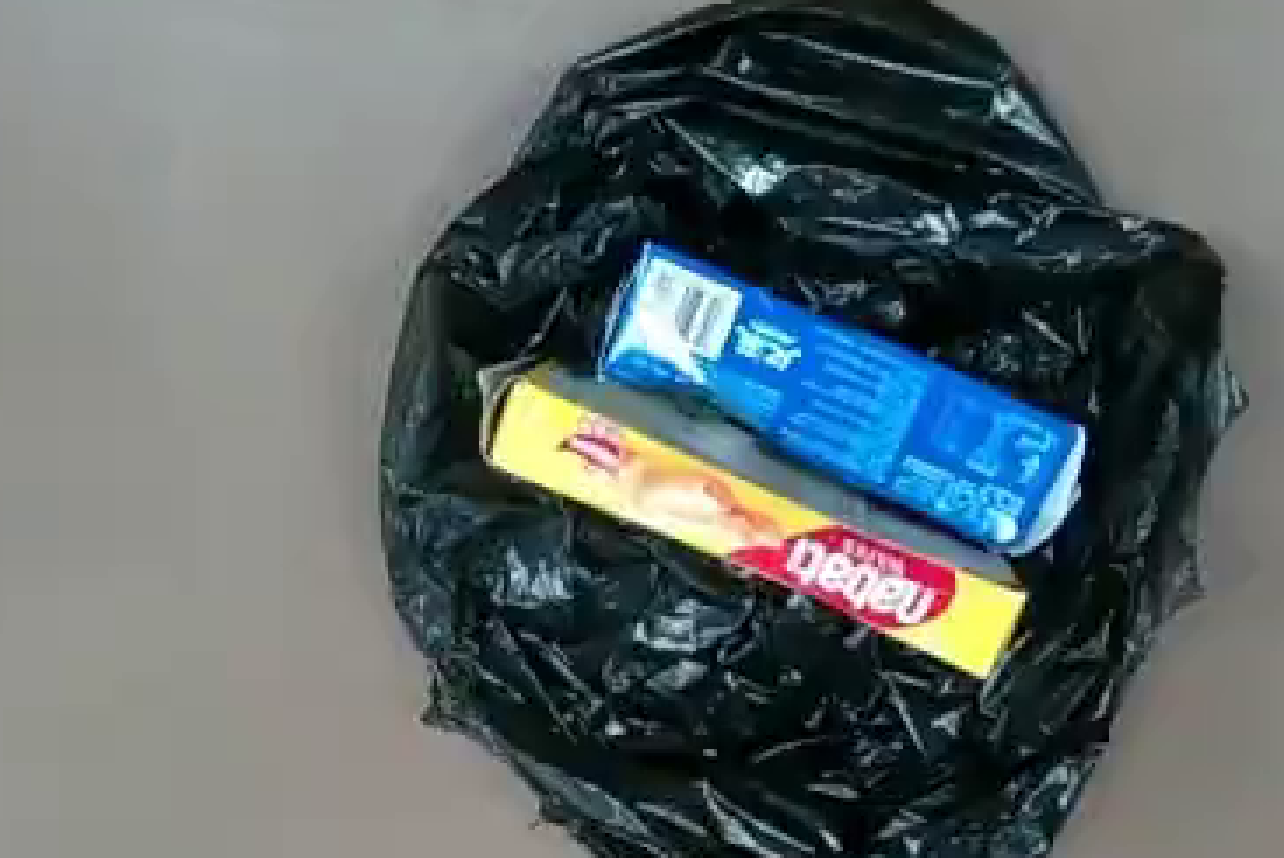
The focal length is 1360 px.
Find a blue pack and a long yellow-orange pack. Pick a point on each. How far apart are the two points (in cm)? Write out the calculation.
Blue pack: pixel (837, 397), depth ≈ 50.0 cm
Long yellow-orange pack: pixel (757, 530), depth ≈ 48.1 cm
Offset in the image plane ≈ 5.7 cm
Depth offset = 50.0 - 48.1 = 1.9 cm
Straight-line distance = √(offset in the image plane² + depth offset²) = √(5.7² + 1.9²) = 6.0 cm
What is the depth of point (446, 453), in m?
0.525
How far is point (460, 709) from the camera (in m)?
0.576
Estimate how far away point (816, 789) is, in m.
0.606
